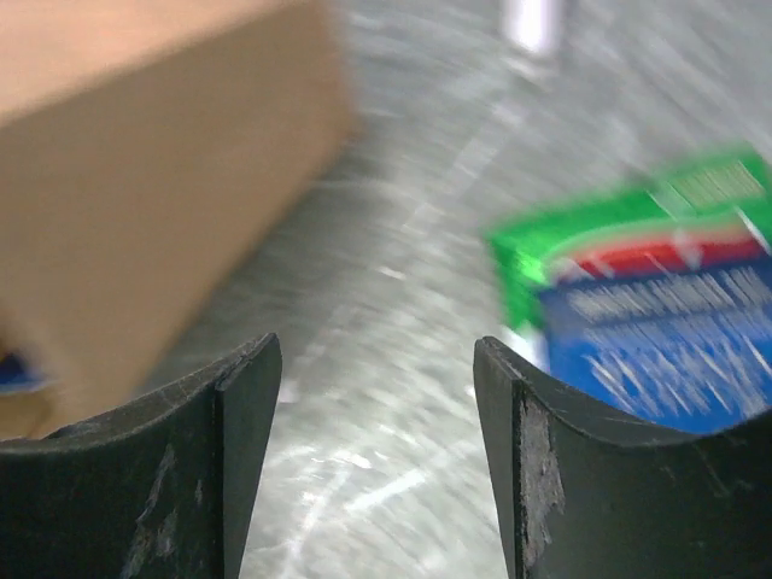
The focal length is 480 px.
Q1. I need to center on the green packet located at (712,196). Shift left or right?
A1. I'd say right.

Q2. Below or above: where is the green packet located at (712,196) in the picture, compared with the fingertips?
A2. The green packet located at (712,196) appears above the fingertips in the picture.

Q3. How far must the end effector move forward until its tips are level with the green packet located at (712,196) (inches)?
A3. Around 6.0 in forward.

